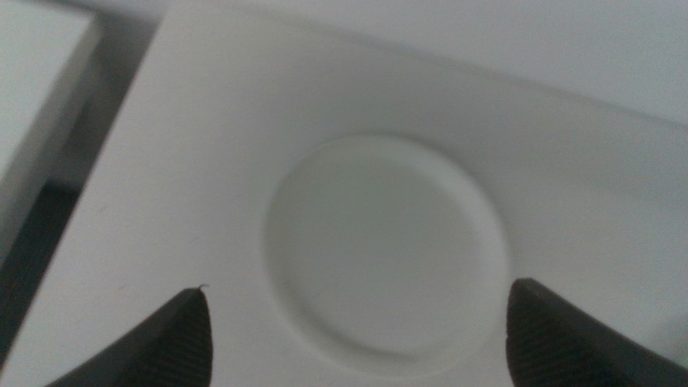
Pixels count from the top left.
The depth of the surface at (468, 234) is 41.4 cm.
A straight line from the surface at (589, 17) to the white bowl near (384, 253) would be 25.5 cm long.
From where the picture was taken, the white bowl near (384, 253) is about 39.2 cm away.
Of the surface at (562, 146) and the surface at (255, 331), the one nearer the lens is the surface at (255, 331).
The surface at (219, 328) lies at roughly 34.5 cm from the camera.
The real-world distance between the surface at (353, 169) and the surface at (578, 220) is approximately 21.0 cm.
The 3D distance between the surface at (468, 234) and the surface at (562, 146) comes to 15.0 cm.
Along the camera's viewing axis, the surface at (589, 17) is 39.9 cm out.
